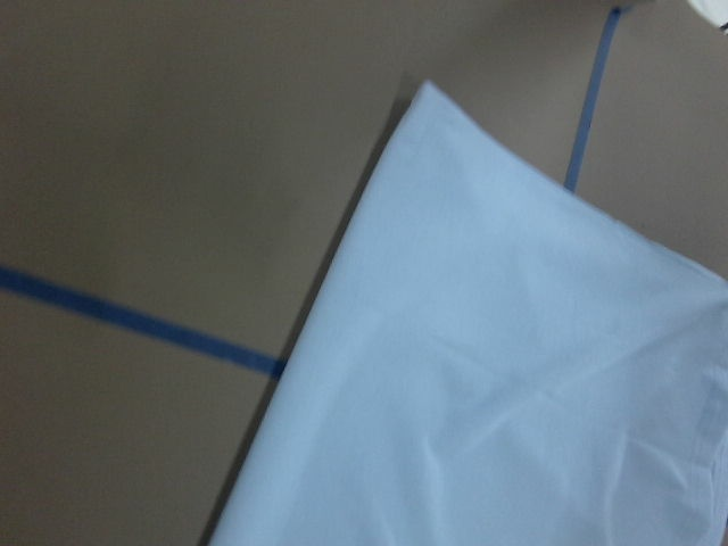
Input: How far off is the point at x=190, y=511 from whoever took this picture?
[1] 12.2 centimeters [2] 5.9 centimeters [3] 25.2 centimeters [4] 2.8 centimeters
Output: [3] 25.2 centimeters
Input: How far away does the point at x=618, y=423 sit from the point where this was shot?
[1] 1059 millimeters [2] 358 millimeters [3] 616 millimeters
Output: [2] 358 millimeters
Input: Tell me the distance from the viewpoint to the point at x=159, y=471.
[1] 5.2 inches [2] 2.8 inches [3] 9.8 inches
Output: [3] 9.8 inches
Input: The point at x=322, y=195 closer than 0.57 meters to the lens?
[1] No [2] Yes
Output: [2] Yes
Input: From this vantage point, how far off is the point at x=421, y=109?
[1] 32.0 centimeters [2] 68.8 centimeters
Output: [1] 32.0 centimeters
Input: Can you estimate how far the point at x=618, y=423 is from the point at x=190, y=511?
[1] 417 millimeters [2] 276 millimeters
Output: [2] 276 millimeters
